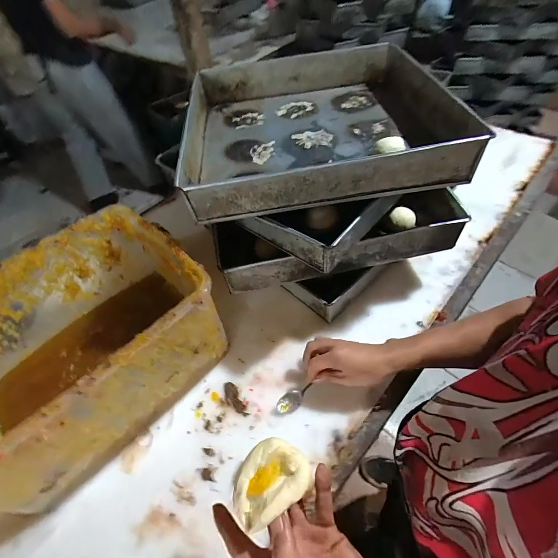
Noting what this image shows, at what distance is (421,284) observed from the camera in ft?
1.898

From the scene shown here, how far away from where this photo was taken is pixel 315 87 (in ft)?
2.170

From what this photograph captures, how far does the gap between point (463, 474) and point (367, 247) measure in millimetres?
315

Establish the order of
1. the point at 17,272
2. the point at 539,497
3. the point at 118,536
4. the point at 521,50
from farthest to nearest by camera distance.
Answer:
the point at 521,50
the point at 17,272
the point at 118,536
the point at 539,497

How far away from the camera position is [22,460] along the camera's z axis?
0.325m

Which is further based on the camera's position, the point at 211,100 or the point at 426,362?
the point at 211,100

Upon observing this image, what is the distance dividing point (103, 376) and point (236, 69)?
61.8 centimetres

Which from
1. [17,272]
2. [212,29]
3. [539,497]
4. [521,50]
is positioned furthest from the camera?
[212,29]

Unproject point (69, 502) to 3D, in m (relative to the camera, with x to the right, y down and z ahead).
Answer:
(-0.280, 0.299, 0.408)

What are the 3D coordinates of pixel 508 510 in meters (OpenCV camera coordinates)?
(0.175, 0.176, 0.233)

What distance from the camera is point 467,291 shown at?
574 mm

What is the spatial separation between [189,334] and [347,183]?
297 mm

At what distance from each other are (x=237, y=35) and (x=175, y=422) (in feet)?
6.440

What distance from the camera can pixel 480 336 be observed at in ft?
1.330

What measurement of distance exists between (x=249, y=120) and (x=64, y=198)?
88.96 inches

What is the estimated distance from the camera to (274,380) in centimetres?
49.3

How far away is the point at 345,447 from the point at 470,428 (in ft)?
0.589

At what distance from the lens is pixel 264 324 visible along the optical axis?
57.2 centimetres

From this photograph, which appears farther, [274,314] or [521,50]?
[521,50]

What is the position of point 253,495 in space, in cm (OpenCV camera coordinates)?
(-2.2, 18.4, 26.0)

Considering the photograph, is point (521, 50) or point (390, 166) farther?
point (521, 50)

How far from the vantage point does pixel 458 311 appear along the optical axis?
1.845ft

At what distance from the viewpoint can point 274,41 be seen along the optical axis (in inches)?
61.81
